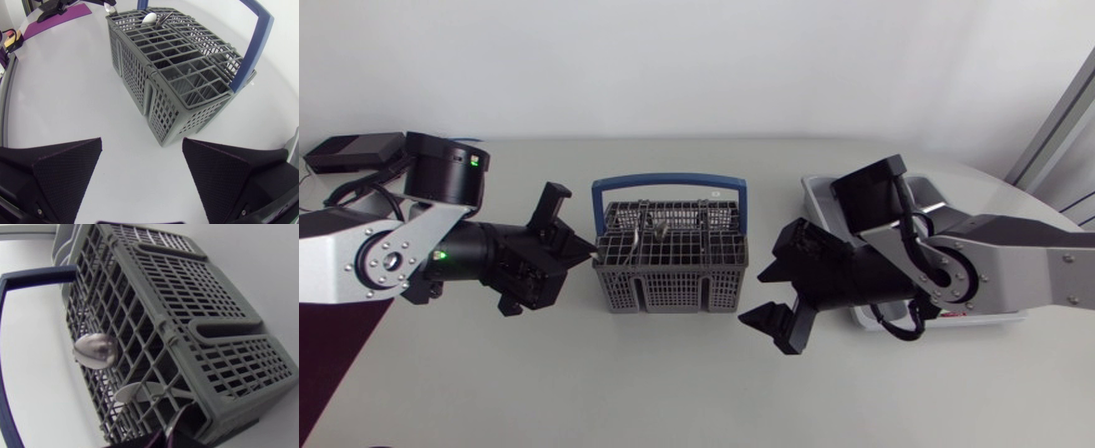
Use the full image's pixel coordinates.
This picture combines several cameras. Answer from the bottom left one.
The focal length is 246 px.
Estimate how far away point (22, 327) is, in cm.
76.0
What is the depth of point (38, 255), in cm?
101.2
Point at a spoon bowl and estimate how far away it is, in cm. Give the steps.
Location: (92, 349)
Endpoints: (95, 333), (95, 369)
Size in pixels = 369 - 333 = 36 px
Actual size ≈ 2.6 cm
Distance from the camera = focal length × actual size / size in pixels = 246 × 2.6 / 36 = 17.8 cm
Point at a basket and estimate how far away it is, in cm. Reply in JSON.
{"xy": [200, 323], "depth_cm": 15.8}
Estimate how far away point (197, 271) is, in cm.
20.9
